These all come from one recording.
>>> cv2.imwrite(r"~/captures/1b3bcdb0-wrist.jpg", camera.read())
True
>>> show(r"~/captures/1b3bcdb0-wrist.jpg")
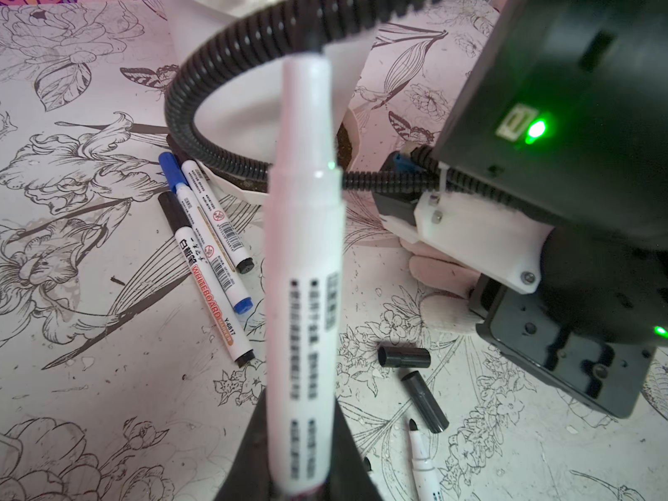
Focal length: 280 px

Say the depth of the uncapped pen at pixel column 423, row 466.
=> Roughly 0.181 m.
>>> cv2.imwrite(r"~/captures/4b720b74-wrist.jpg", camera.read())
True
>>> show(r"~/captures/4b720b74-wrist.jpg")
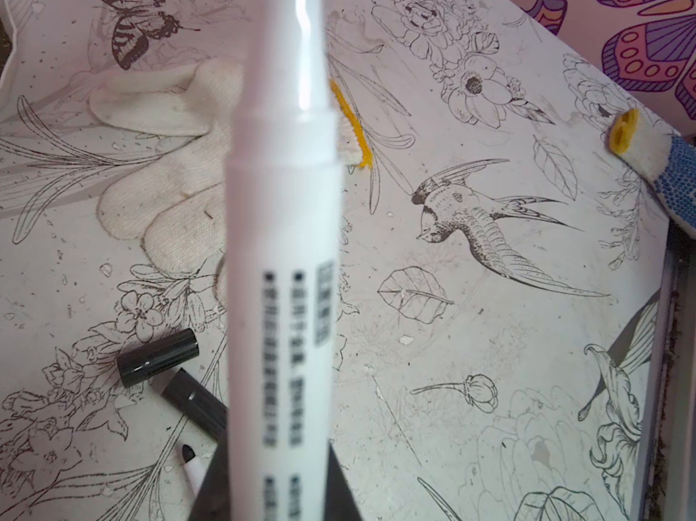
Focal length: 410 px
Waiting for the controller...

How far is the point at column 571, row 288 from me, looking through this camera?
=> The point at column 571, row 288 sits about 0.320 m away.
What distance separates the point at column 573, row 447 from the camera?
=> Somewhere near 0.268 m.
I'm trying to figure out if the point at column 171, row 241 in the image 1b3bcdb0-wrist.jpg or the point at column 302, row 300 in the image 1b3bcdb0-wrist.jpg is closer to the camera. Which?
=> The point at column 302, row 300 in the image 1b3bcdb0-wrist.jpg is closer.
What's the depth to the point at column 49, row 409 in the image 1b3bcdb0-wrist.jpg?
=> It's 0.142 m away.
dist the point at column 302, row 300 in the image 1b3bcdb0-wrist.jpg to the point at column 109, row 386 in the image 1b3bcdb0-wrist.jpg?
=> I get 0.184 m.
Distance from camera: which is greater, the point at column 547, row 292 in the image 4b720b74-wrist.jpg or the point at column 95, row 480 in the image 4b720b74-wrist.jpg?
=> My answer is the point at column 547, row 292 in the image 4b720b74-wrist.jpg.
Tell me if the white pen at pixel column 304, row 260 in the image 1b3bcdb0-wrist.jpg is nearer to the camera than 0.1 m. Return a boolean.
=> true
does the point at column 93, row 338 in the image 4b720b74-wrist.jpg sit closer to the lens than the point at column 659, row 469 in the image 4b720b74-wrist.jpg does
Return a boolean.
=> true
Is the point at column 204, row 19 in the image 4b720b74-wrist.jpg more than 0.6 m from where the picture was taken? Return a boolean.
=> false
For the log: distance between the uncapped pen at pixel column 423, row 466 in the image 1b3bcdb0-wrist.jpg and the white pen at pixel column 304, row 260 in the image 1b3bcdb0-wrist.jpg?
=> I'd say 0.191 m.
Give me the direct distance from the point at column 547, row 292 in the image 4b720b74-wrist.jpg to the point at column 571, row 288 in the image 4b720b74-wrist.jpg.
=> Approximately 0.023 m.
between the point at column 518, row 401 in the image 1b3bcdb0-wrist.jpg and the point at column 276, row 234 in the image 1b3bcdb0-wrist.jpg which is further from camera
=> The point at column 518, row 401 in the image 1b3bcdb0-wrist.jpg is deeper.
